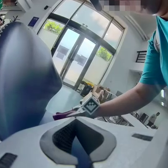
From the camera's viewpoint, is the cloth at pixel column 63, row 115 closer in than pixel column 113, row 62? Yep.
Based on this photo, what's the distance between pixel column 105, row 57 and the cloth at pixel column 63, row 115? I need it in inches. 125.5in.
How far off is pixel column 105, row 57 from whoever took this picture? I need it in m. 2.931m.
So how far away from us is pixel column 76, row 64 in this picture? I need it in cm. 262.9cm.
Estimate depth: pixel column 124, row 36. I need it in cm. 268.7cm.
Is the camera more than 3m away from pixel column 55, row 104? Nope.
